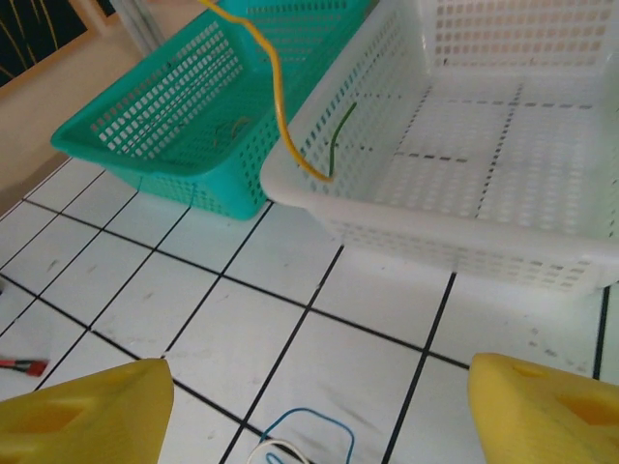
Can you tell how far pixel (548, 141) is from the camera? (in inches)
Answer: Close to 14.1in.
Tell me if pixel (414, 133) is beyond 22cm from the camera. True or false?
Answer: True
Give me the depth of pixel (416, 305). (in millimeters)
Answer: It's about 297mm away.
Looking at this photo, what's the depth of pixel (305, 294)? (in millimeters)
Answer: Pixel (305, 294) sits about 330mm away.
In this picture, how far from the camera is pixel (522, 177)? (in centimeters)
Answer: I'd say 34.0cm.
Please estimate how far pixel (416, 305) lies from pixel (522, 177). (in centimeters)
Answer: Straight line: 15.9cm.
